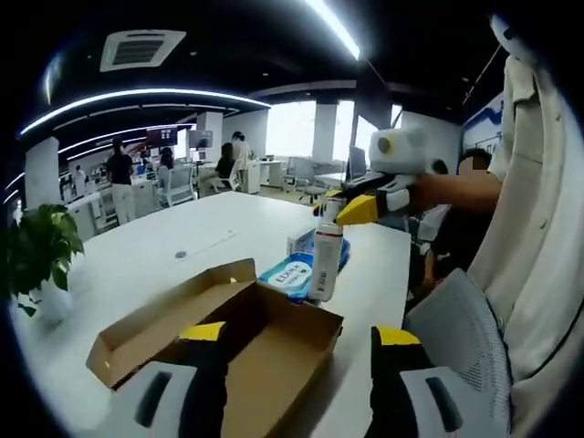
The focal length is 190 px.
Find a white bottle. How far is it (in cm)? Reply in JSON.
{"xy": [329, 233], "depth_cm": 19.4}
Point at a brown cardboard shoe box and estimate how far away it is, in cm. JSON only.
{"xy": [280, 339], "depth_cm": 29.6}
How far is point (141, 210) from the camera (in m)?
2.089
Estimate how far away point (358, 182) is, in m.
0.247
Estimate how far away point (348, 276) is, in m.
0.484
